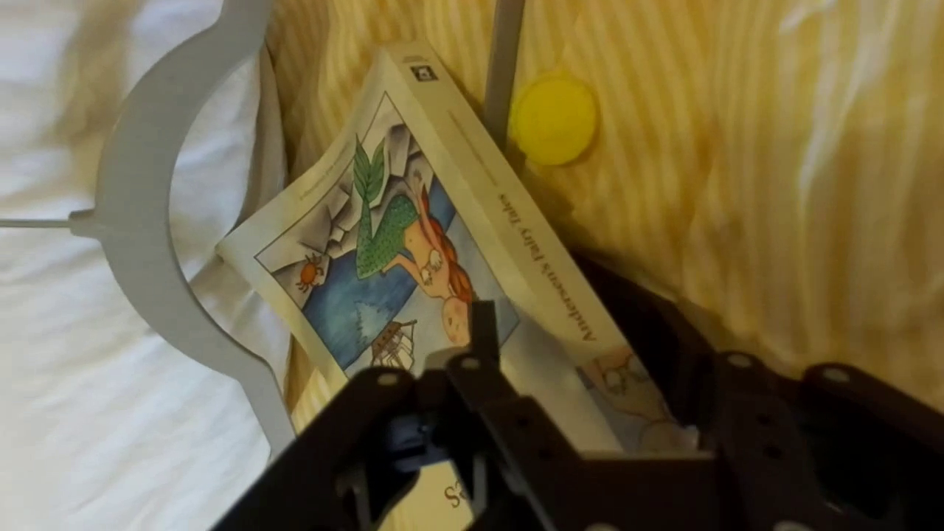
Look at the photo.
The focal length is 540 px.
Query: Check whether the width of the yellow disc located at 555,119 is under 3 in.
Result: Yes
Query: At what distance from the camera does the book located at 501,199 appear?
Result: About 17.3 cm
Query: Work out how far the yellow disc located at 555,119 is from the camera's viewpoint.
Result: About 19.1 cm
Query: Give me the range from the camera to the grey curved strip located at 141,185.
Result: About 17.2 cm
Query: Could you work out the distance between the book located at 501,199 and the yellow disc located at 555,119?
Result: About 4.1 cm
